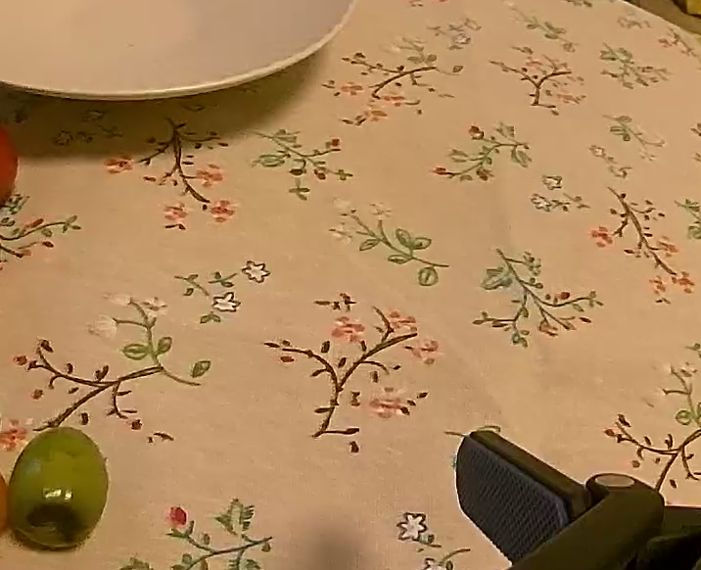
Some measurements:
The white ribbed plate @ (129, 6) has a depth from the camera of 13.4 in.
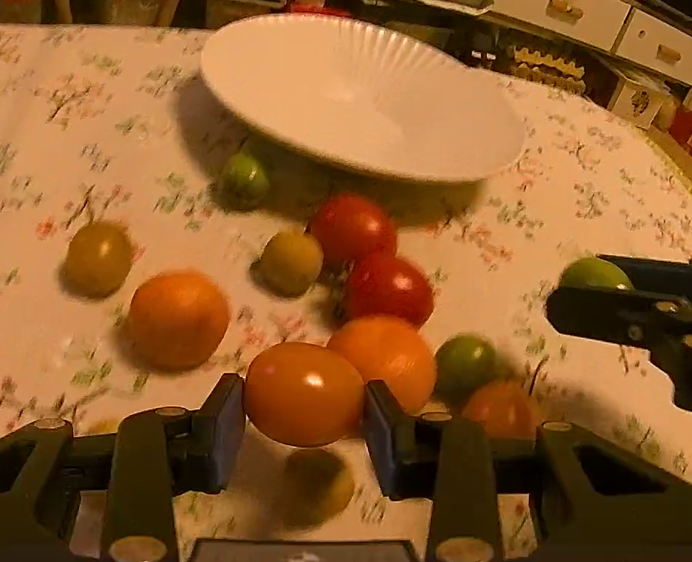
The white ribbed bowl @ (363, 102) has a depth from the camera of 15.0 in.
